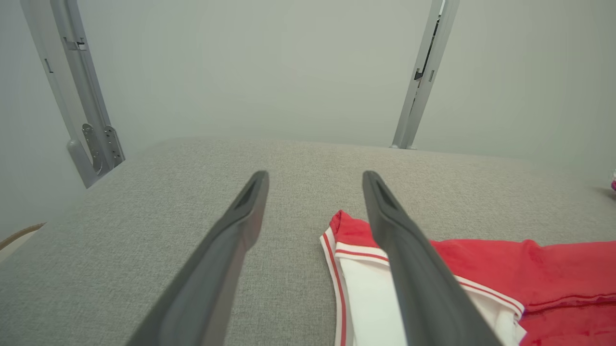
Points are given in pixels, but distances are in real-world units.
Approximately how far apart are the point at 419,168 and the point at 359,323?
0.32m

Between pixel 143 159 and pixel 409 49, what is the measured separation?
2.376 feet

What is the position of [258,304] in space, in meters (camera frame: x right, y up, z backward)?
(-0.042, -0.117, -0.196)

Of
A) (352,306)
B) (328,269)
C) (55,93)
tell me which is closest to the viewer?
(352,306)

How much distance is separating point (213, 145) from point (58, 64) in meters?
0.58

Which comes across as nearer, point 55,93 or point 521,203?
point 521,203

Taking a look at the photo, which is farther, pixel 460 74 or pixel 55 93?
pixel 460 74

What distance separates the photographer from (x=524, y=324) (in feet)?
0.61

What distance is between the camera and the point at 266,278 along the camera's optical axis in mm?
214

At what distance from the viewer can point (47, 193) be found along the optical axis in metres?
0.56

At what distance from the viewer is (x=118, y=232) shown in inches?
9.74

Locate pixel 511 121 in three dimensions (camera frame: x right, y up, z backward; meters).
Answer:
(0.698, 0.153, -0.784)

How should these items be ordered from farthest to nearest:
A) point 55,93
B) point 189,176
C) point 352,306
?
point 55,93, point 189,176, point 352,306

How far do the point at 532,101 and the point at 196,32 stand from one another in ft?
3.51

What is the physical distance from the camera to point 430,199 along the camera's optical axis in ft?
1.09

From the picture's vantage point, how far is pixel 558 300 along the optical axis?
19.7 centimetres

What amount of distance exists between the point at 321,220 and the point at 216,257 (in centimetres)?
22.2

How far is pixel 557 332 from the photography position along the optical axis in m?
0.18

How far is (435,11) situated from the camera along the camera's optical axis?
2.055ft

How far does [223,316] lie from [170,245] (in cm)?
21.3

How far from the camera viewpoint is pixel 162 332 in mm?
49

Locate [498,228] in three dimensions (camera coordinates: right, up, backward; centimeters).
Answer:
(24.2, -8.0, -29.1)

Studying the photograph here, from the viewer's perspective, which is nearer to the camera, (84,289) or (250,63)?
(84,289)
